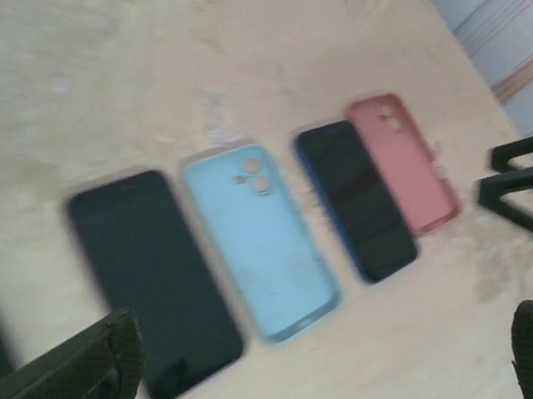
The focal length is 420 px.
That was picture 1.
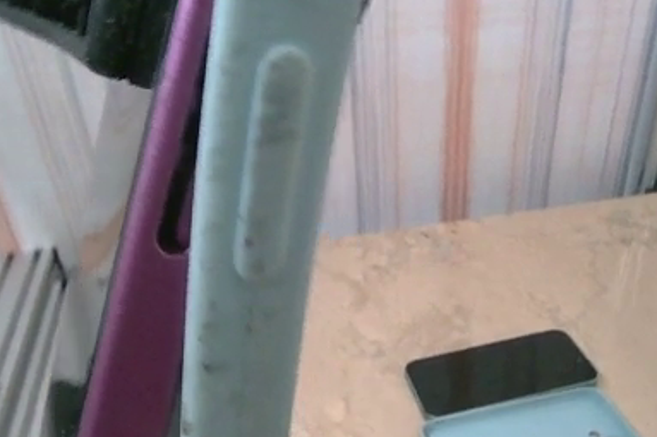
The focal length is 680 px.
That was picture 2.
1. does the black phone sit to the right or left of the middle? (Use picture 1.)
left
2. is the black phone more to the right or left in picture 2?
right
